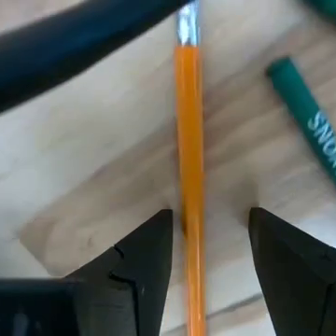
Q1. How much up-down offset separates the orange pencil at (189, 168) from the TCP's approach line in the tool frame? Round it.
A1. up: 2 centimeters

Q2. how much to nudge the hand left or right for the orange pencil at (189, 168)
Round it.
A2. left: 1 centimeter

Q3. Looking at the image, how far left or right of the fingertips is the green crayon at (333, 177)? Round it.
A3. right: 4 centimeters

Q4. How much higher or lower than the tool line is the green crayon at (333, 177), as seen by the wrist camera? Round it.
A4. up: 2 centimeters

